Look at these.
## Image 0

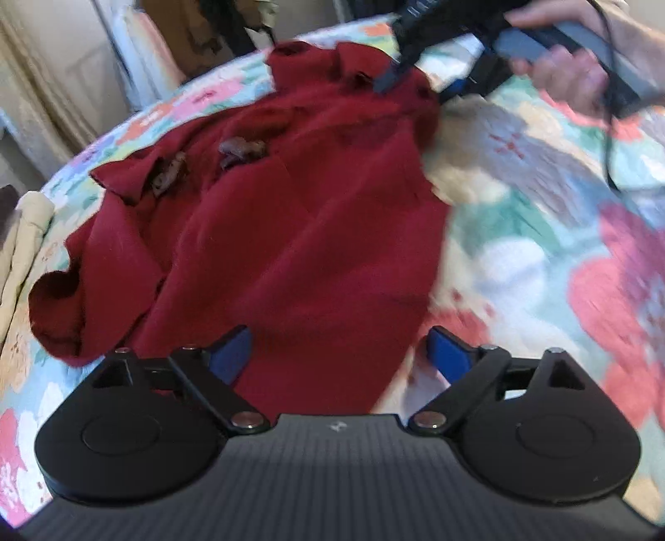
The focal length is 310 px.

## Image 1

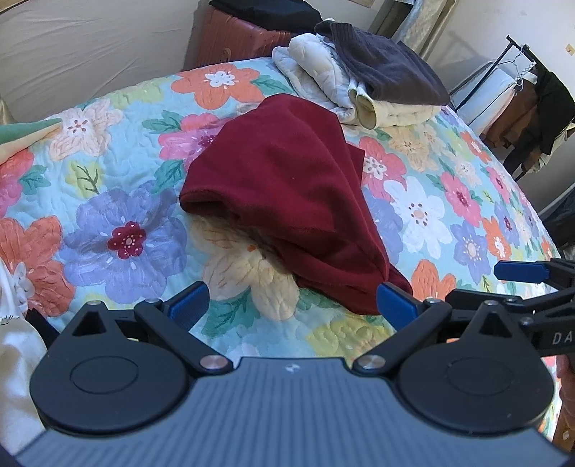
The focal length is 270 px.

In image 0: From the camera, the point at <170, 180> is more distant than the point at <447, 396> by 7.1 inches.
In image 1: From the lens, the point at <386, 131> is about 21.5 inches away.
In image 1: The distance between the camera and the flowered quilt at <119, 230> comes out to 9.4 inches.
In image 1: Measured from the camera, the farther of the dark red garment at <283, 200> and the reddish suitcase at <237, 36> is the reddish suitcase.
